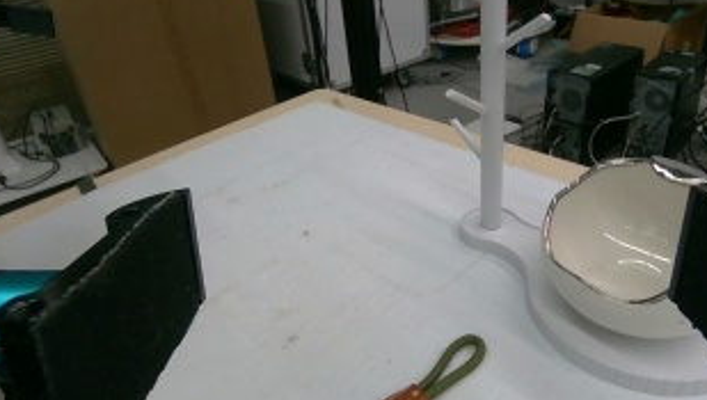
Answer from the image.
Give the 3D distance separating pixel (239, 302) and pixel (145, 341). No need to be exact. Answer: Approximately 40 centimetres
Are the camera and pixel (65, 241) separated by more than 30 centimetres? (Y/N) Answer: Y
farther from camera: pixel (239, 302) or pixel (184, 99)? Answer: Pixel (184, 99)
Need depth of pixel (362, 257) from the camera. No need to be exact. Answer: Approximately 49 centimetres
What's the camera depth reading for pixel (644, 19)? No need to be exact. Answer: Approximately 242 centimetres
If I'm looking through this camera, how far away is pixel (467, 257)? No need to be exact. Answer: Approximately 47 centimetres
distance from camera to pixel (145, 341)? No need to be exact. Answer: Approximately 7 centimetres
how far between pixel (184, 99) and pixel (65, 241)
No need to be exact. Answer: Approximately 164 centimetres
